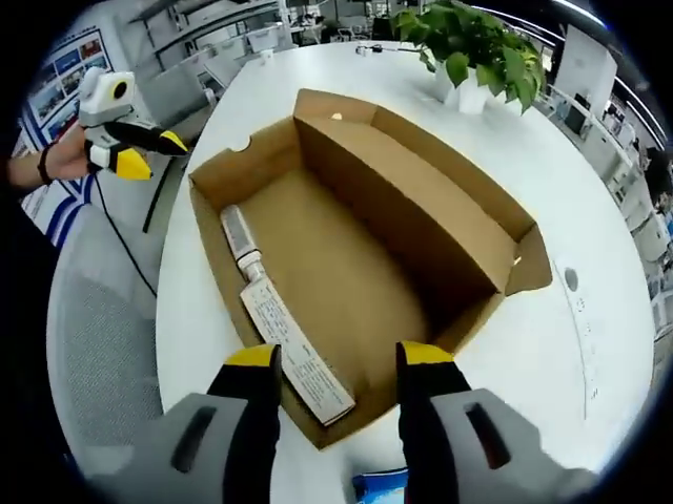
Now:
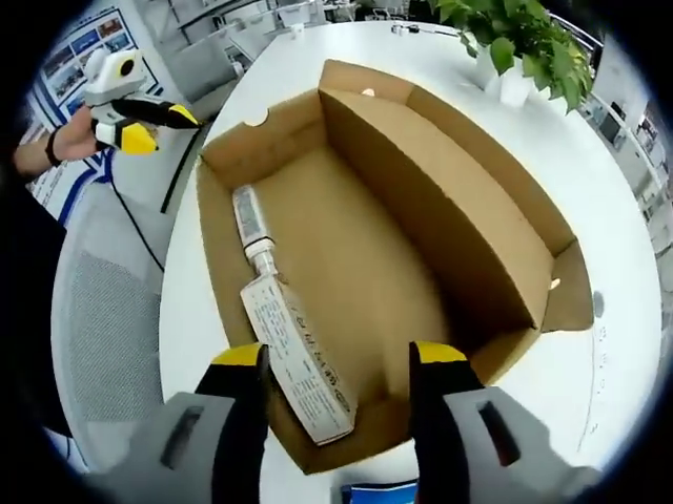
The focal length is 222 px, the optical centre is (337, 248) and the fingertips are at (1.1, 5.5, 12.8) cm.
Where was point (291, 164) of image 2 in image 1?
[272, 184]
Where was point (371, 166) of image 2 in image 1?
[343, 181]
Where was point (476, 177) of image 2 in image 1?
[436, 183]
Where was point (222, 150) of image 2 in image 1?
[210, 174]
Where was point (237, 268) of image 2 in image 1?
[233, 275]
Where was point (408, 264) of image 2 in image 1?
[381, 262]
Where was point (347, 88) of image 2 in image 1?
[318, 114]
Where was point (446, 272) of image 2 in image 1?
[415, 264]
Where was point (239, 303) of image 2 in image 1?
[240, 304]
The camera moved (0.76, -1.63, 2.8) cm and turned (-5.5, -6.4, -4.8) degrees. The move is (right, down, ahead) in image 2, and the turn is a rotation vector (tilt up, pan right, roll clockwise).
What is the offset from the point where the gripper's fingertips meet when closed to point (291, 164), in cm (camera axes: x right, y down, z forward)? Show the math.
Same point in image 1: (272, 184)
Lens distortion: too large to triangulate
Depth ≈ 26.7 cm
Right of the camera ≈ -5.8 cm
Down from the camera ≈ -10.8 cm
From the fingertips = (right, down, depth) - fingertips = (-5.8, -10.8, 26.7) - (1.1, 5.5, 12.8) = (-6.9, -16.3, 13.9) cm
Between the fingers? no
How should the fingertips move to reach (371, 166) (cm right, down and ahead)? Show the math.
Same point in image 1: (343, 181)
Lens distortion: small
With the camera's turn undone = (343, 181) rotated by (5.5, 6.4, 4.8) degrees = (375, 158)
Disparity in y = 158 - 166 = -8 px, too small to triangulate
Depth ≈ 19.8 cm
Right of the camera ≈ 3.2 cm
Down from the camera ≈ -7.8 cm
From the fingertips = (right, down, depth) - fingertips = (3.2, -7.8, 19.8) - (1.1, 5.5, 12.8) = (2.1, -13.3, 7.0) cm
Between the fingers? no
